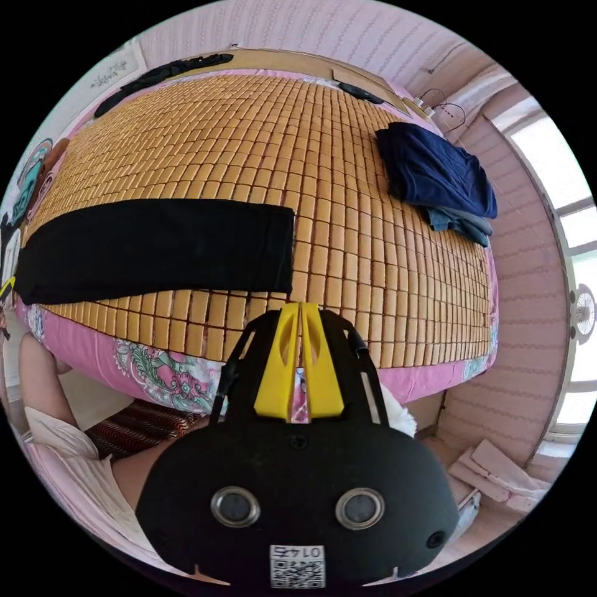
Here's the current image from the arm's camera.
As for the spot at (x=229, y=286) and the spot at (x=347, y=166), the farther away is the spot at (x=347, y=166).
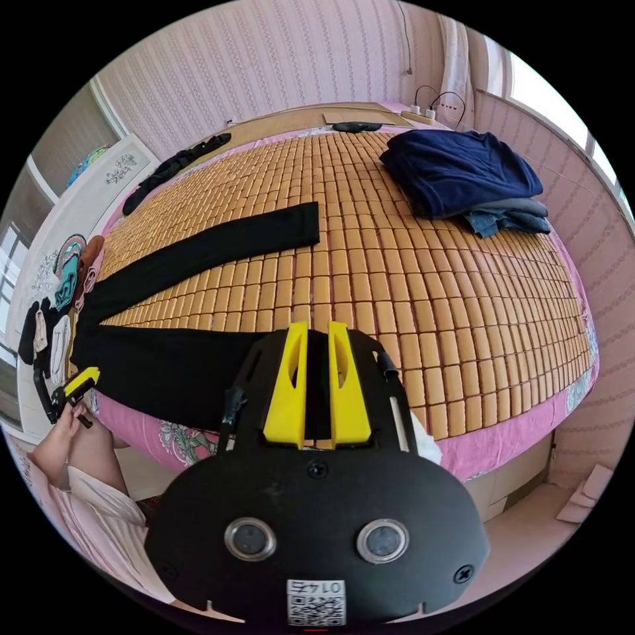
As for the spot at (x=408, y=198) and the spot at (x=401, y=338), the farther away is the spot at (x=408, y=198).
